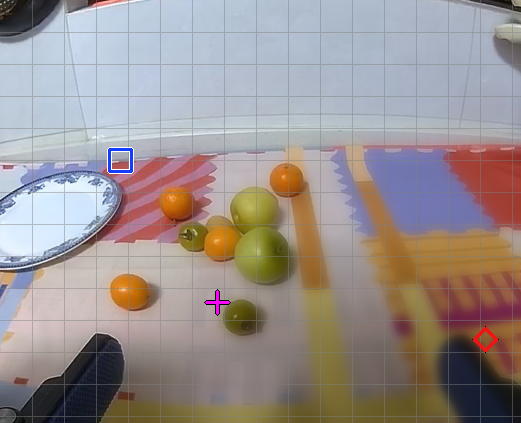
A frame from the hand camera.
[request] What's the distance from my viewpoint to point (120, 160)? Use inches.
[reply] 21.9 in
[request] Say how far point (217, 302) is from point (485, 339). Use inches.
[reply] 9.1 in
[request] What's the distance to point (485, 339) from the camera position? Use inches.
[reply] 10.4 in
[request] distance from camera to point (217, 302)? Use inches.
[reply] 12.7 in
